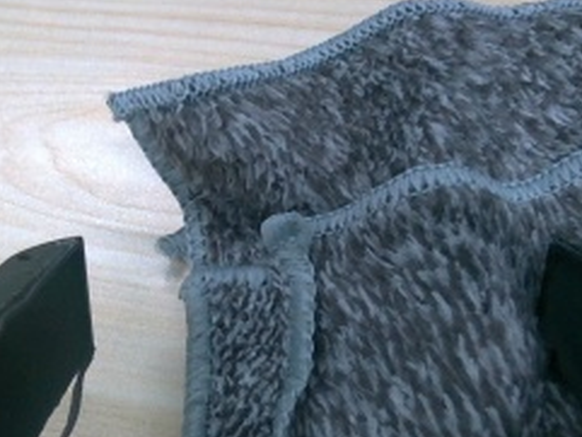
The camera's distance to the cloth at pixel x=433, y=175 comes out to 0.091 m.
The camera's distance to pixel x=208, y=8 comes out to 0.173 m.
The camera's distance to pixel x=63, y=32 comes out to 0.170 m.
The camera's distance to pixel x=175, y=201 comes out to 0.140 m.
